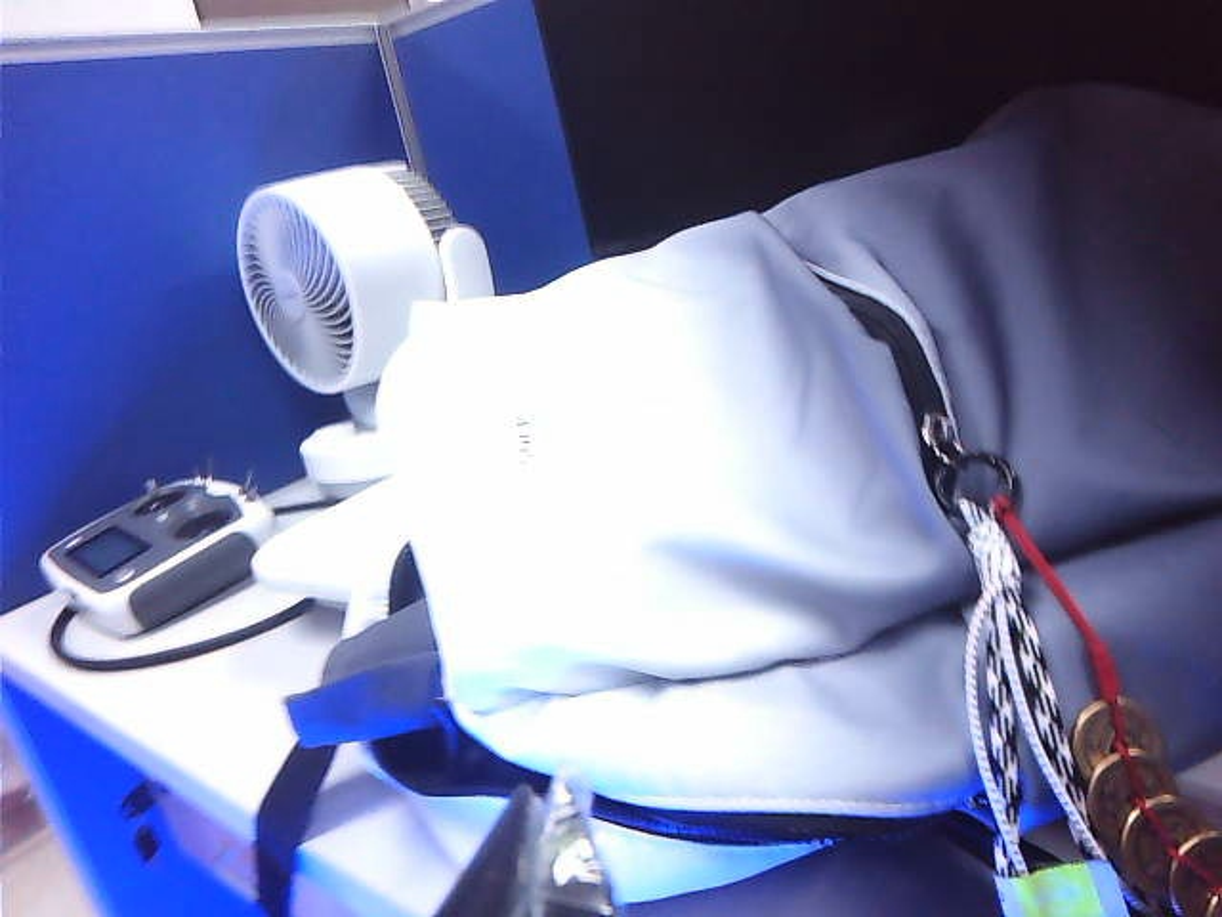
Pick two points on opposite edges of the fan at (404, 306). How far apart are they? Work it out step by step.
True size ≈ 23.5 cm
Edges: (271, 352), (490, 277)
Size in pixels = sqrt((490 - 271)^2 + (352 - 277)^2) = 231 px
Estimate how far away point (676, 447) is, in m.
0.336
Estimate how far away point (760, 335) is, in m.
0.351
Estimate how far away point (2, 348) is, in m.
0.747
